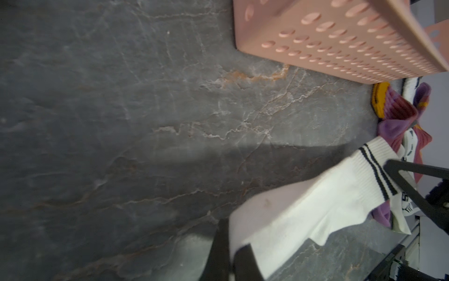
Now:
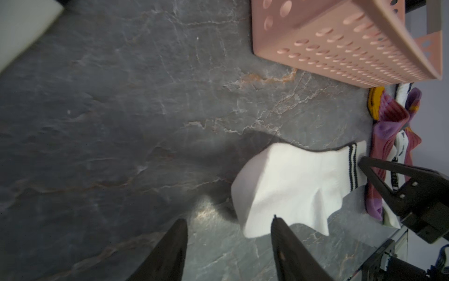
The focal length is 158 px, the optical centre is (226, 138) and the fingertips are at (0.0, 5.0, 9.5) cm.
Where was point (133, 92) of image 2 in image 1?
[87, 96]
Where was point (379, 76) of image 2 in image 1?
[382, 70]
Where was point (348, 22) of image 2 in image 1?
[337, 5]
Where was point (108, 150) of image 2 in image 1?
[57, 164]
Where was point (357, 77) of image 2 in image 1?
[358, 72]
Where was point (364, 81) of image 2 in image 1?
[366, 77]
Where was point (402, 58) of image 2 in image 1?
[407, 48]
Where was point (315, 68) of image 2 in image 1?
[309, 64]
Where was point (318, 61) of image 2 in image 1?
[311, 54]
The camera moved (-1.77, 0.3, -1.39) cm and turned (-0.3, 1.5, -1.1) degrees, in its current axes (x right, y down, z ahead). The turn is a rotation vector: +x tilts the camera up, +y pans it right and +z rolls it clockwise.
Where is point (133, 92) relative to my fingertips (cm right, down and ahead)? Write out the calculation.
Match in image 1: (87, 96)
Lens distortion: small
With the camera's turn undone = (87, 96) rotated by (0.3, -1.5, 1.1) degrees = (80, 91)
Disparity in x = 80 - 133 = -53 px
Pixels from centre = 80 - 226 = -146 px
Depth = (focal length * move right - pixels from centre * move ahead) / disparity = (158 * (-1.77) - (-146) * (-1.39)) / (-53) = (-279.66 - 202.94) / (-53) = -482.6 / (-53) = 9.1 cm
Right of the camera ~ -5.4 cm
Down from the camera ~ -2.5 cm
From the fingertips = (right, down, depth) - fingertips = (-5.4, -2.5, 9.1) - (0.0, 5.0, 9.5) = (-5.4, -7.5, -0.4) cm
Is that point where the fingertips would close? no
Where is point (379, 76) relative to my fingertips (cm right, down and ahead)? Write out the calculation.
Match in image 1: (382, 70)
Lens distortion: small
With the camera's turn undone = (382, 70) rotated by (0.3, -1.5, 1.1) degrees = (376, 74)
Disparity in x = 376 - 379 = -3 px, too small to triangulate
Depth by eye ~ 20.0 cm
Right of the camera ~ 19.5 cm
Down from the camera ~ -7.4 cm
From the fingertips = (right, down, depth) - fingertips = (19.5, -7.4, 20.0) - (0.0, 5.0, 9.5) = (19.5, -12.4, 10.5) cm
Is that point where the fingertips would close? no
